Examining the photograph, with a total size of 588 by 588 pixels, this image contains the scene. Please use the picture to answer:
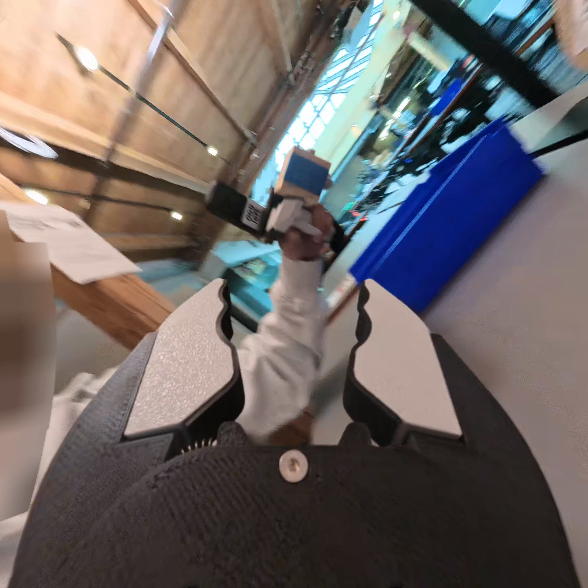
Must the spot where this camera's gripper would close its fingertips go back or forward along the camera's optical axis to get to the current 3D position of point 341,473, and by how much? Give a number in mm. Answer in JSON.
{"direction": "back", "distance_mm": 96}

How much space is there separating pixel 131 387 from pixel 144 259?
5216 mm

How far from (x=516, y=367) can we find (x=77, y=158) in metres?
3.635

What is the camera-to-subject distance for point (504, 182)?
1.139 ft

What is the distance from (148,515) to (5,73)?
10.235 ft

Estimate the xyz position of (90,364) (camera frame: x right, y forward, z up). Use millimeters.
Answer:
(-2081, 2519, -718)

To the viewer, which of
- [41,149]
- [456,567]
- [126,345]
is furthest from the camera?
[41,149]

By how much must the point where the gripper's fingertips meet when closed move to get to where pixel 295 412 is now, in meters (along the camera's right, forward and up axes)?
(0.003, 0.293, -0.217)

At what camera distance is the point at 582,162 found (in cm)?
29.9

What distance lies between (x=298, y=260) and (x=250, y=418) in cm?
27.7

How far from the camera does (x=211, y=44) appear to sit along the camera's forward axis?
2.995 meters

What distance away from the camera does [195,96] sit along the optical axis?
3.288 metres

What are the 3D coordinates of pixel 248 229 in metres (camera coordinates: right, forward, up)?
(-0.069, 0.374, 0.098)

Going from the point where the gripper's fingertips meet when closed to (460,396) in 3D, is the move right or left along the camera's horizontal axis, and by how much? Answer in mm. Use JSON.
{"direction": "right", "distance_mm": 45}

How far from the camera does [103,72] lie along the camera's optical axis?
2.237m

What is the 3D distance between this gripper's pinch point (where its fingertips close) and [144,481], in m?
0.110

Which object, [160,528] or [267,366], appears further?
[267,366]

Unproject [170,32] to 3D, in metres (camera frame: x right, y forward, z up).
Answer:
(-1.124, 2.249, 2.388)

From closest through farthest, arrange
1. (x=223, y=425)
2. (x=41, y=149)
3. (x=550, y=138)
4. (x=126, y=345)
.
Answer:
(x=223, y=425) < (x=550, y=138) < (x=126, y=345) < (x=41, y=149)

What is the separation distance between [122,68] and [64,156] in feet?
3.351

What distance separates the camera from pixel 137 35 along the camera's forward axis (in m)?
2.293

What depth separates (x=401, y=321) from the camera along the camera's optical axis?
95 mm

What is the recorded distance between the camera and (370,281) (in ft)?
0.396

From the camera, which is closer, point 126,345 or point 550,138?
point 550,138

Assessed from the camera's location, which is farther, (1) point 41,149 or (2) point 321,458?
(1) point 41,149

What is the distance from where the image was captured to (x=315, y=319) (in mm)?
425

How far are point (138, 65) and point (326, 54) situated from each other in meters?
3.512
